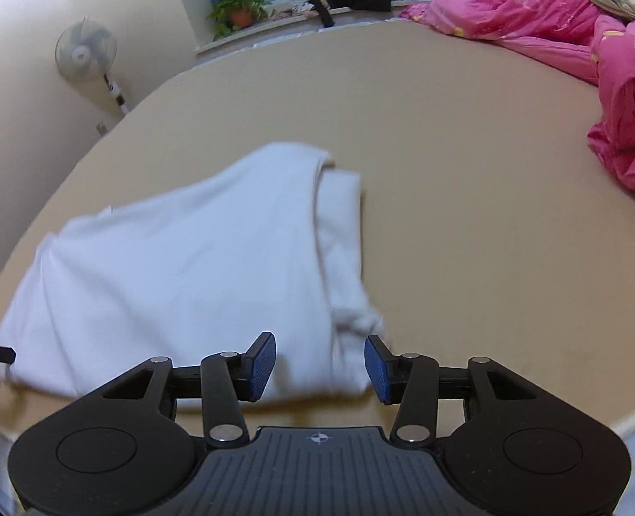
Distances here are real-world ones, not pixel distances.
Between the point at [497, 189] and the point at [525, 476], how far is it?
0.298 m
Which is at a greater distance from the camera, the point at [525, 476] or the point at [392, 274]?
the point at [392, 274]
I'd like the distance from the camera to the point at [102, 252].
0.326 m
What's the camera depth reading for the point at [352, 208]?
0.273 m
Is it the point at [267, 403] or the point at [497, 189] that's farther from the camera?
the point at [497, 189]
